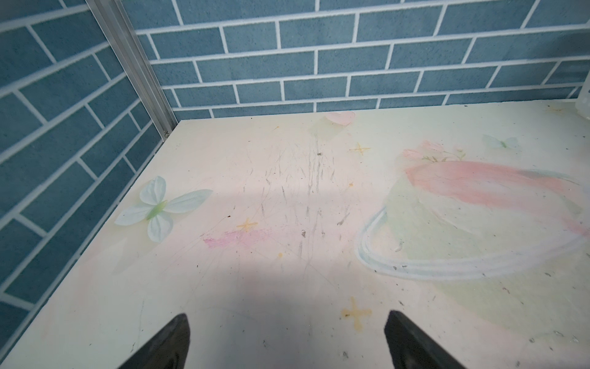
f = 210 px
Depth-wise, which is further back, the spot at pixel (462,77) or the spot at pixel (285,245)?
1. the spot at pixel (285,245)
2. the spot at pixel (462,77)
=> 2
How much distance separates the camera from the spot at pixel (296,232)?
1. 23 cm
2. 33 cm
=> 1
Quick one: depth of the spot at pixel (90,166)?
1. 31 cm
2. 15 cm
3. 139 cm
4. 66 cm
=> 1
how far away is the spot at pixel (437,136) from the camera in this shot
1. 22 cm
2. 45 cm
3. 32 cm
=> 3
Work out how far the spot at pixel (267,42) is from the camera's viewpoint.
1. 34 cm
2. 18 cm
3. 9 cm
=> 1
Find the real distance, not the image one, between the spot at pixel (462,77) and the spot at pixel (194,152).
1. 48 cm
2. 27 cm
=> 1
Compute the depth of the spot at pixel (194,152) in camera coordinates.
1. 34 cm
2. 51 cm
3. 74 cm
=> 1
How far does the spot at pixel (296,232) sit from the spot at pixel (437,136)?
1. 48 cm
2. 27 cm
3. 15 cm
=> 2
